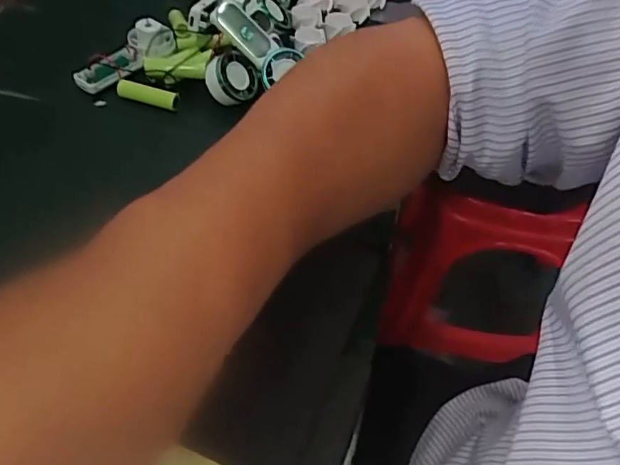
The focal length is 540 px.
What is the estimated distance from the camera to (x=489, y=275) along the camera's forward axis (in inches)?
45.72

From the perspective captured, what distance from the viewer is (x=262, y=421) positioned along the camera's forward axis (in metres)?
0.299

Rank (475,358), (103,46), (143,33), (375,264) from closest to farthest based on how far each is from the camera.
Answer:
(375,264), (143,33), (103,46), (475,358)

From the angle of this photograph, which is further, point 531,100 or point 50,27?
point 50,27

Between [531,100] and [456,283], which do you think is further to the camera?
[456,283]

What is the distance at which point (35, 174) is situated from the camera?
461mm

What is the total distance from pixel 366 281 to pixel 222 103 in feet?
0.657

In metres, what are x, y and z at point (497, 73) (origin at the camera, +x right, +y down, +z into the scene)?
(0.099, -0.084, 0.287)

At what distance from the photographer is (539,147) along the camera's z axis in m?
0.284

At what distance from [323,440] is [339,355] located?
1.84 inches

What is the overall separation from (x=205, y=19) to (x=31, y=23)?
184 millimetres

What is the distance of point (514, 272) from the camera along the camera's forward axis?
1.155 m

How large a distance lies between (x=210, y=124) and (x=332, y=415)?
0.855 feet

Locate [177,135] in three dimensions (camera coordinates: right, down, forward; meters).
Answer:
(-0.107, -0.078, 0.437)

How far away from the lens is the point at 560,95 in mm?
272

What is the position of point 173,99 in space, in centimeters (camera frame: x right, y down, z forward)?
(-10.9, -10.6, 43.2)

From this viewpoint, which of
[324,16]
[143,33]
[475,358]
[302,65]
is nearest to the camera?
[302,65]

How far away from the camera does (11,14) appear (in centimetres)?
51.0

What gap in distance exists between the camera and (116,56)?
0.464 meters

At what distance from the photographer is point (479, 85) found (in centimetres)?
29.0

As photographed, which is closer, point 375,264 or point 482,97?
point 482,97

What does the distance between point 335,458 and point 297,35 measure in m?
0.352

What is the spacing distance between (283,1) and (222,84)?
145 millimetres
